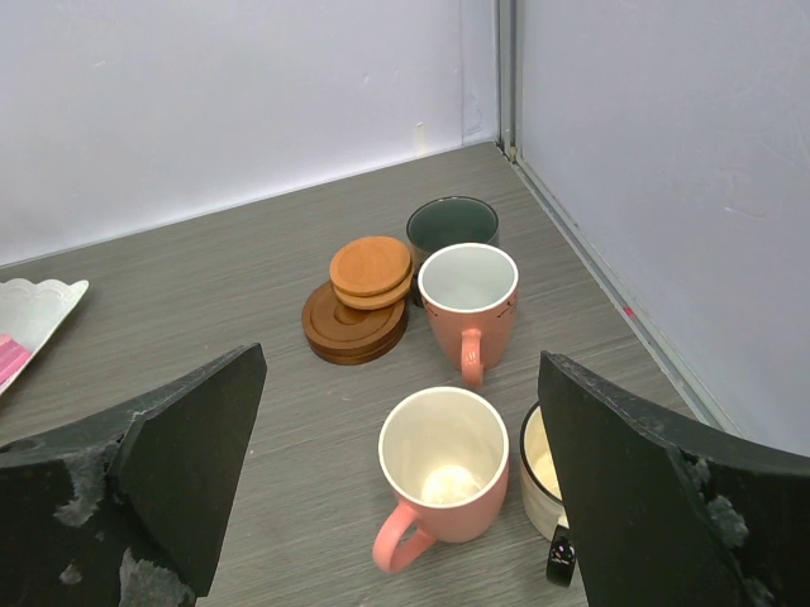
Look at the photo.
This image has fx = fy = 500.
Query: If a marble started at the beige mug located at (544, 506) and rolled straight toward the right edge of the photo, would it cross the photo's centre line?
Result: No
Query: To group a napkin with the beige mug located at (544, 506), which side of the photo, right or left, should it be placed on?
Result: Right
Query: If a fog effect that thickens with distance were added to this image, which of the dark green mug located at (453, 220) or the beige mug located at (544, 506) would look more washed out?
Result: The dark green mug
